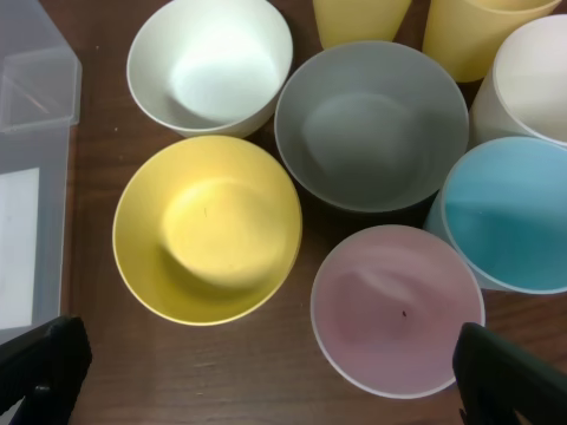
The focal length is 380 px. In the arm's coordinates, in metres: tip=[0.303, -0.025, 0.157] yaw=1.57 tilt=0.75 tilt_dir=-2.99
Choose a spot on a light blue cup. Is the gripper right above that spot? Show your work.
Light blue cup: at (525, 216)
Where the gripper would land: (300, 340)
Gap right in the picture ~ 0.139 m
Gap up in the picture ~ 0.073 m
Picture right, in the arm's axes = (cos(yaw), sin(yaw)) = (cos(1.57), sin(1.57)) = (0.001, 1.000)
Picture up, in the arm's axes = (-sin(yaw), cos(yaw)) = (-1.000, 0.001)
Move = gap right * picture right + gap up * picture up = 0.139 * (0.001, 1.000) + 0.073 * (-1.000, 0.001) = (-0.073, 0.139) m
New position = tip + move = (0.303, -0.025) + (-0.073, 0.139) = (0.230, 0.114) m
Distance to move = sqrt((-0.073)**2 + 0.139**2) = 0.157 m
Lined up (within 0.02 m)? 0.157 >= 0.02, so no
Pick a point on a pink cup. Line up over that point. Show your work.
Pink cup: at (396, 295)
Where the gripper would land: (300, 340)
Gap right in the picture ~ 0.063 m
Gap up in the picture ~ 0.028 m
Picture right, in the arm's axes = (cos(yaw), sin(yaw)) = (cos(1.57), sin(1.57)) = (0.001, 1.000)
Picture up, in the arm's axes = (-sin(yaw), cos(yaw)) = (-1.000, 0.001)
Move = gap right * picture right + gap up * picture up = 0.063 * (0.001, 1.000) + 0.028 * (-1.000, 0.001) = (-0.028, 0.063) m
New position = tip + move = (0.303, -0.025) + (-0.028, 0.063) = (0.275, 0.038) m
Distance to move = sqrt((-0.028)**2 + 0.063**2) = 0.069 m
Lined up to begin with (within 0.02 m)? 0.069 >= 0.02, so no
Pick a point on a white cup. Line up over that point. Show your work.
White cup: at (210, 57)
Where the gripper would land: (300, 340)
Gap right in the picture ~ -0.069 m
Gap up in the picture ~ 0.221 m
Picture right, in the arm's axes = (cos(yaw), sin(yaw)) = (cos(1.57), sin(1.57)) = (0.001, 1.000)
Picture up, in the arm's axes = (-sin(yaw), cos(yaw)) = (-1.000, 0.001)
Move = gap right * picture right + gap up * picture up = -0.069 * (0.001, 1.000) + 0.221 * (-1.000, 0.001) = (-0.221, -0.069) m
New position = tip + move = (0.303, -0.025) + (-0.221, -0.069) = (0.082, -0.094) m
Distance to move = sqrt((-0.221)**2 + (-0.069)**2) = 0.232 m
Lined up to begin with (within 0.02 m)? 0.232 >= 0.02, so no
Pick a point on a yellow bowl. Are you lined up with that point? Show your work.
Yellow bowl: at (207, 229)
Where the gripper would land: (300, 340)
Gap right in the picture ~ -0.066 m
Gap up in the picture ~ 0.076 m
Picture right, in the arm's axes = (cos(yaw), sin(yaw)) = (cos(1.57), sin(1.57)) = (0.001, 1.000)
Picture up, in the arm's axes = (-sin(yaw), cos(yaw)) = (-1.000, 0.001)
Move = gap right * picture right + gap up * picture up = -0.066 * (0.001, 1.000) + 0.076 * (-1.000, 0.001) = (-0.076, -0.066) m
New position = tip + move = (0.303, -0.025) + (-0.076, -0.066) = (0.227, -0.091) m
Distance to move = sqrt((-0.076)**2 + (-0.066)**2) = 0.101 m
Lined up (within 0.02 m)? 0.101 >= 0.02, so no
